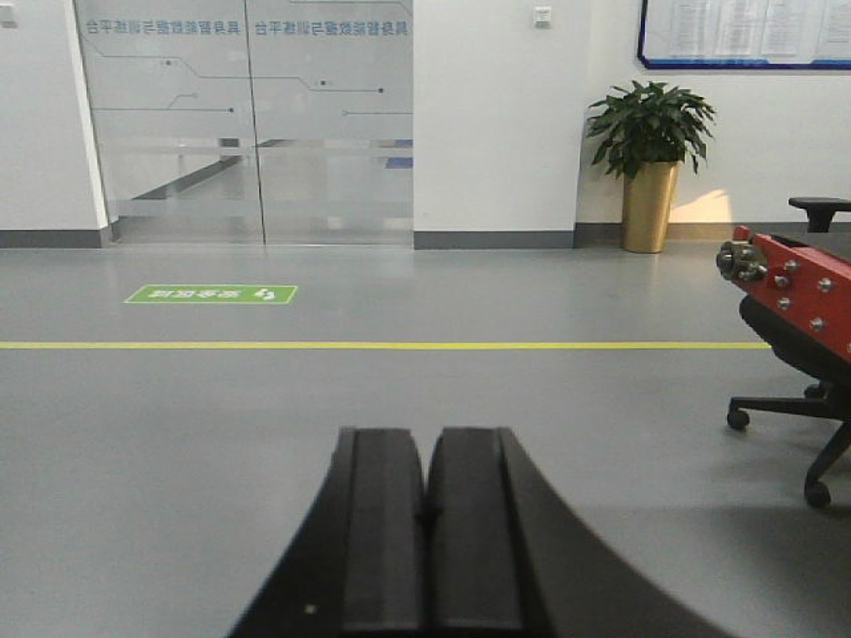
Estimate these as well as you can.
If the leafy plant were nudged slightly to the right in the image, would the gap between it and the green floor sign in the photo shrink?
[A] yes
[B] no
B

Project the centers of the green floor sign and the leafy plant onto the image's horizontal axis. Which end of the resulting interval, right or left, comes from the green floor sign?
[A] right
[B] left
B

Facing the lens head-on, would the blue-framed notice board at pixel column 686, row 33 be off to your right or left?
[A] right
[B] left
B

